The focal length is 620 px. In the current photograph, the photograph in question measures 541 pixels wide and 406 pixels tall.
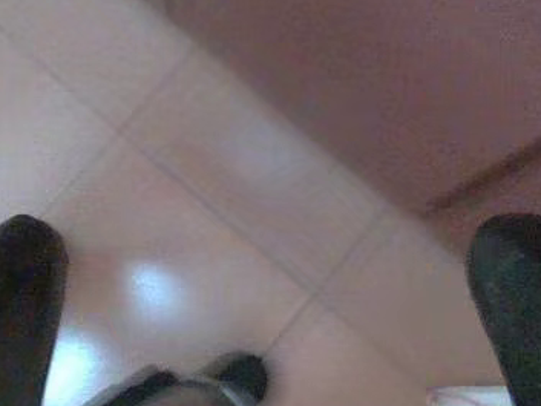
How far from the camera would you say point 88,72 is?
0.74m

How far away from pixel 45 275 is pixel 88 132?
671mm

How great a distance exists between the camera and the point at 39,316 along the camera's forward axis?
0.274ft

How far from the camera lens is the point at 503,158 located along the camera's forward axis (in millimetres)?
441

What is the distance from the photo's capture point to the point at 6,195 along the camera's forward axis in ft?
2.33

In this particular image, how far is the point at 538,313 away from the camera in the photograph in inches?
3.30

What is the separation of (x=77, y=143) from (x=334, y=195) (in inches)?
12.19

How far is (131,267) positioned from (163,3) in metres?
0.32

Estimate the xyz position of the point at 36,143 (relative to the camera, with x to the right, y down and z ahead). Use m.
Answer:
(-0.281, -0.072, 0.721)

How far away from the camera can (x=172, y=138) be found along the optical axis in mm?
724

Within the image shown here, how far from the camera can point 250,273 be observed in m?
0.70

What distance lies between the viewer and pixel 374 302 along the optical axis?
69.1cm

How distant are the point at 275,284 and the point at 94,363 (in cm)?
22.1

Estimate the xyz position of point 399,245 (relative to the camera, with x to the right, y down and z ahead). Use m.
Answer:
(0.143, 0.047, 0.701)

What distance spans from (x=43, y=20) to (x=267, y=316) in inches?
17.89

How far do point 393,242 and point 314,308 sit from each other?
0.12 metres

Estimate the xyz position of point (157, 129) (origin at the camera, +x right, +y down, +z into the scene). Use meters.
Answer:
(-0.136, -0.088, 0.726)

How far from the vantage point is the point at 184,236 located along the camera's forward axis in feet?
2.31
